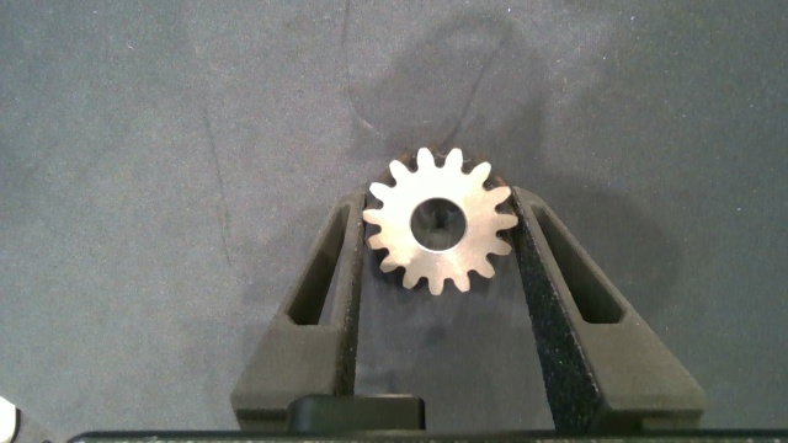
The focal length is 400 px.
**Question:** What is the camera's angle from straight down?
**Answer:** ~19 degrees

